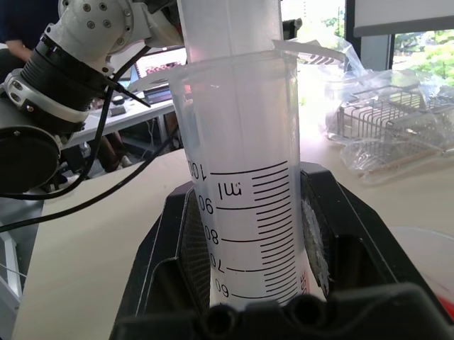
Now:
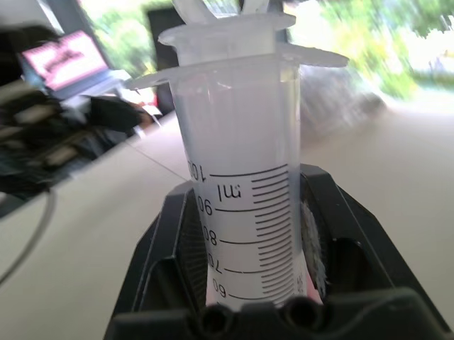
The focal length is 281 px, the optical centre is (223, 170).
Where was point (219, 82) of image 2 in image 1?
moved
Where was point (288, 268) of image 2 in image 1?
moved
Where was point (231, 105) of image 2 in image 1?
moved
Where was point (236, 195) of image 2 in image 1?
moved
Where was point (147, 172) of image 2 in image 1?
hidden
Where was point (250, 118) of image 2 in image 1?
moved
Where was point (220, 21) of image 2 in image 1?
moved
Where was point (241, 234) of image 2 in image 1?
moved
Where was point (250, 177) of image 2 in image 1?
moved
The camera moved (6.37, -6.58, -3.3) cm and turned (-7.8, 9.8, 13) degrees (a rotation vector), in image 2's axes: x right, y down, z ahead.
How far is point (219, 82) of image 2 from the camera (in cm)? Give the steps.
Same point in image 1: it moved, so can't triangulate
Estimated depth: about 7.1 cm
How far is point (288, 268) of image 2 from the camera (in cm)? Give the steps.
Same point in image 1: it moved, so can't triangulate
Estimated depth: about 9.0 cm
